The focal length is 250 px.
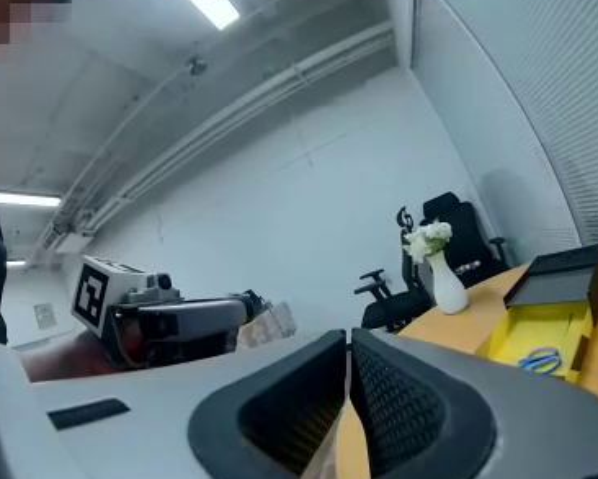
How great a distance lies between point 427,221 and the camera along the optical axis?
205.7 centimetres

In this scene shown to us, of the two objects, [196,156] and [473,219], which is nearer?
[473,219]

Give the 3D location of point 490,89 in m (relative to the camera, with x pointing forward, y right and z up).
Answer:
(0.883, 0.963, 0.766)

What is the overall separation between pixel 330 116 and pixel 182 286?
294.3cm

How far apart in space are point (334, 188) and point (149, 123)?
2550 millimetres

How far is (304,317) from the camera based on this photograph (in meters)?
2.716

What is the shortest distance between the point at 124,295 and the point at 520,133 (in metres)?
1.471

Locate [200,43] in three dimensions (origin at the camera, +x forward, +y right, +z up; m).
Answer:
(2.214, -1.185, 2.093)

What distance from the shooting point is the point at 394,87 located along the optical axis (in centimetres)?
216.4

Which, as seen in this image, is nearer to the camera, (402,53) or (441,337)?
(441,337)

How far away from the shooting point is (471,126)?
131.2 centimetres

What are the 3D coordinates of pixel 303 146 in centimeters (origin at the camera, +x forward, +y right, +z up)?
(261.6, 2.5, 102.3)

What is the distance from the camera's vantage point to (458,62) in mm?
1049

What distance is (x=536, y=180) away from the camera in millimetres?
853

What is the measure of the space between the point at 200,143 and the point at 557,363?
3068mm

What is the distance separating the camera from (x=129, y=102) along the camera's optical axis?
2.720 metres

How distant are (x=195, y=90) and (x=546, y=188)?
132.22 inches

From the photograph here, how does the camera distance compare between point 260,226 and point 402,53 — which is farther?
point 260,226

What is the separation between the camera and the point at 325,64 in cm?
198.8

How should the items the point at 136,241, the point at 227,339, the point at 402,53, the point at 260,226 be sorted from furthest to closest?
the point at 136,241, the point at 260,226, the point at 402,53, the point at 227,339

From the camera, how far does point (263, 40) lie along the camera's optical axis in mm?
2060

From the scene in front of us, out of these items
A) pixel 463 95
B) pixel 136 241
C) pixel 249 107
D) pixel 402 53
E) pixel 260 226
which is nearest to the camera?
pixel 463 95

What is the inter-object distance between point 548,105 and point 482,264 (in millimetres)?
1551
